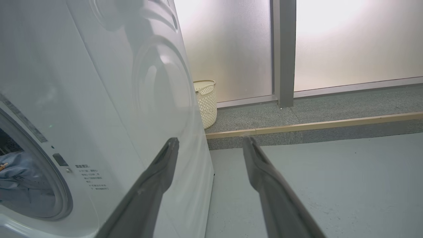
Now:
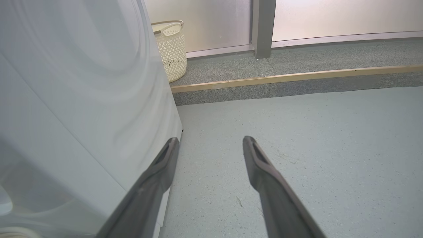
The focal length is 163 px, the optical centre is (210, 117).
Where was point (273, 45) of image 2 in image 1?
[295, 95]
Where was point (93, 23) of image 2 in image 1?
[167, 102]
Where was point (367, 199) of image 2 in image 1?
out of view
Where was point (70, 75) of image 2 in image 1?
[156, 139]
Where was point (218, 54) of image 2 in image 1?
[244, 104]
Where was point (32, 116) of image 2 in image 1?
[138, 170]
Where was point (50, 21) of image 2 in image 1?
[150, 108]
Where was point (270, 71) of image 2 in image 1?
[294, 119]
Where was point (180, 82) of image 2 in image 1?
[212, 130]
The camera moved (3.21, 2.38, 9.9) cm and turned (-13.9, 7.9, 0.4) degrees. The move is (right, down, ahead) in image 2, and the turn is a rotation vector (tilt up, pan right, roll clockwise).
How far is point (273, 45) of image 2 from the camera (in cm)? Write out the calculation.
In image 1: (295, 95)
Lens distortion: small
With the camera's turn undone = (295, 95) rotated by (13.9, -7.9, -0.4) degrees = (272, 55)
Parallax in y = 55 - 45 = 10 px
Pixels from centre = 55 - 117 = -62 px
Depth = (focal length × move down - pixels from centre × move ahead) / parallax = (163 × 2.38 - (-62) × 9.9) / 10 = (387.94 - (-613.8)) / 10 = 1001.74 / 10 = 100.2 cm
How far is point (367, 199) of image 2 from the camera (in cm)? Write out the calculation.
In image 1: out of view, so can't triangulate
Depth ≈ 43.8 cm
